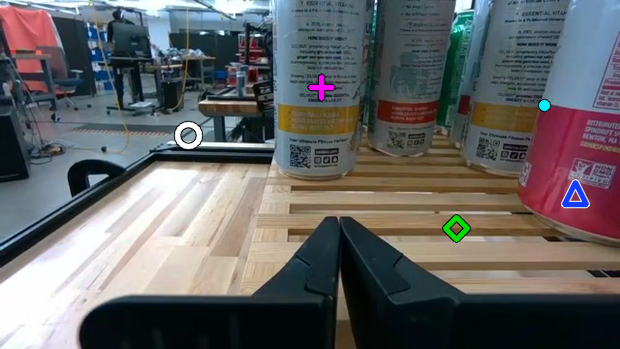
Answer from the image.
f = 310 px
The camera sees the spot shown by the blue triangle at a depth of 6 inches.
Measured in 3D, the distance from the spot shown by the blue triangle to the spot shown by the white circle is 175 inches.
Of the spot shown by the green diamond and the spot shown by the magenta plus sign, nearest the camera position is the spot shown by the green diamond.
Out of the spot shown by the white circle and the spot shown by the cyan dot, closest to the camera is the spot shown by the cyan dot.
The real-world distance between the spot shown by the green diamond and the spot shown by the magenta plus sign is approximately 4 inches.
